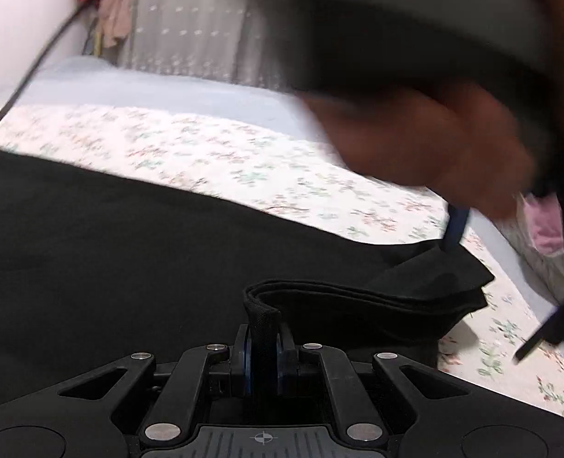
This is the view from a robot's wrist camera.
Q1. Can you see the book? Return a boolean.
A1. False

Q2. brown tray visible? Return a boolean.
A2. False

